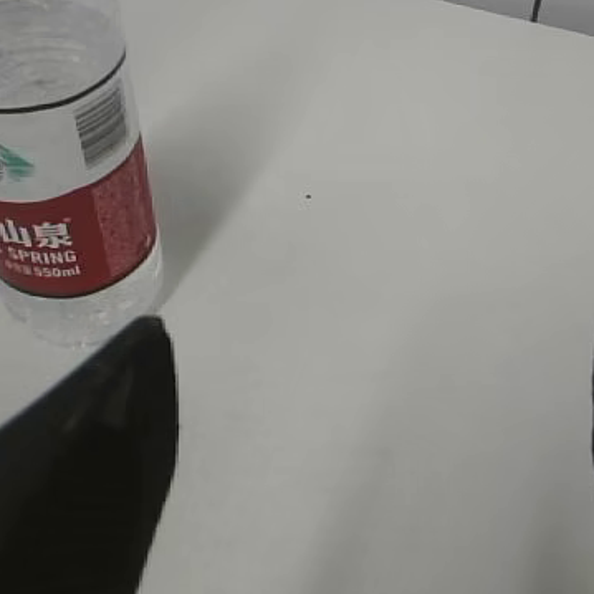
The forward offset of the bottle at <28, 93> from the gripper's fingertips along the gripper's axis is fourteen centimetres.
The side offset from the fingertips to the bottle at <28, 93> works out to eleven centimetres to the left.
